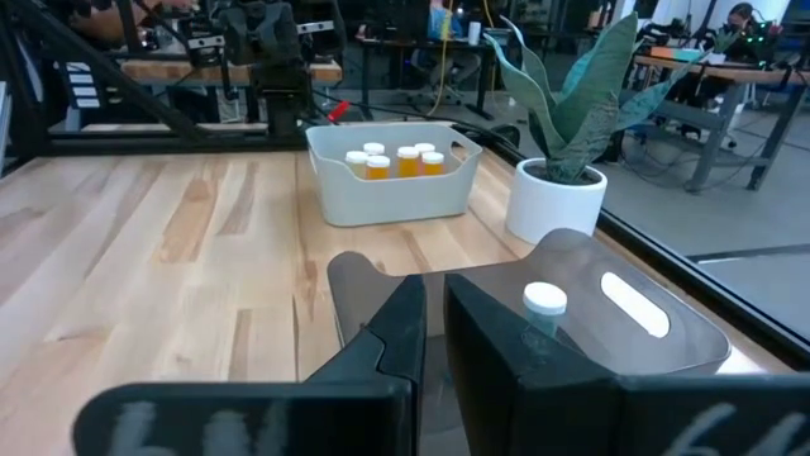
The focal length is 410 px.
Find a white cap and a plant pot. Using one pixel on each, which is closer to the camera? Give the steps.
White cap: pixel (544, 297), depth ≈ 25.8 cm
Plant pot: pixel (549, 207), depth ≈ 42.8 cm
Depths: 25.8 < 42.8
Answer: white cap
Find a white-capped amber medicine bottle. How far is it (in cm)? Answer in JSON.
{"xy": [377, 164], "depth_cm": 47.9}
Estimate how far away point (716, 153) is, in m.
2.78
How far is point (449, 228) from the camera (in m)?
0.48
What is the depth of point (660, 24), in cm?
350.7
